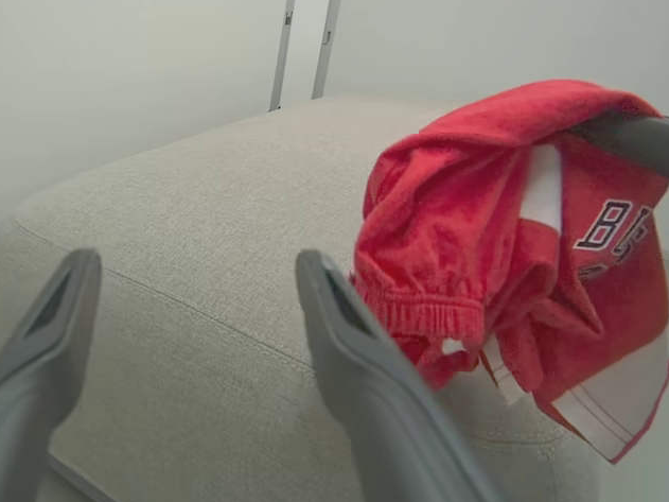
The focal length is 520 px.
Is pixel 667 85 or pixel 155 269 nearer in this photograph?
pixel 155 269

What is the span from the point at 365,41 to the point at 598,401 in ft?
4.211

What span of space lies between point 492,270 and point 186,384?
9.39 inches

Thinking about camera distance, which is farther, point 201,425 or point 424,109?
point 424,109

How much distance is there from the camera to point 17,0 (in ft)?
2.027

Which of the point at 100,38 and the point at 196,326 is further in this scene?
the point at 100,38

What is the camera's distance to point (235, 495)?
37.3 centimetres

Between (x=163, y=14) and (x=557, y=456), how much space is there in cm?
93.2

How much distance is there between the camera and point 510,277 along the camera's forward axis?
22.8cm

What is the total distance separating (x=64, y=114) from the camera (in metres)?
0.771

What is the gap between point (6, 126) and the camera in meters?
0.669

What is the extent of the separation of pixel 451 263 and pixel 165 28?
3.039 feet

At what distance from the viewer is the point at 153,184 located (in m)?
0.499

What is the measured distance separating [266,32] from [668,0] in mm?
861

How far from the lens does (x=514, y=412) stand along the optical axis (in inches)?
13.56

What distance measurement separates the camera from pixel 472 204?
0.725 ft

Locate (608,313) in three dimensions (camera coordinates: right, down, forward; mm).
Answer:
(116, 27, 254)

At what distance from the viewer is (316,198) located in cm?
51.8

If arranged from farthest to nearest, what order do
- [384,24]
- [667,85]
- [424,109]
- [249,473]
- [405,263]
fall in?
[384,24] → [667,85] → [424,109] → [249,473] → [405,263]

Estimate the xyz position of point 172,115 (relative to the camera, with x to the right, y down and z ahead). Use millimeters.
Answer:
(-345, -294, 1063)

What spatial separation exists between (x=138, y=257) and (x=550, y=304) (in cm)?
29.7

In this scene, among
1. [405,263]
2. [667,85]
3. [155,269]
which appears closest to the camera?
[405,263]

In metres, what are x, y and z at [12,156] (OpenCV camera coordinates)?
(-0.485, -0.144, 0.698)
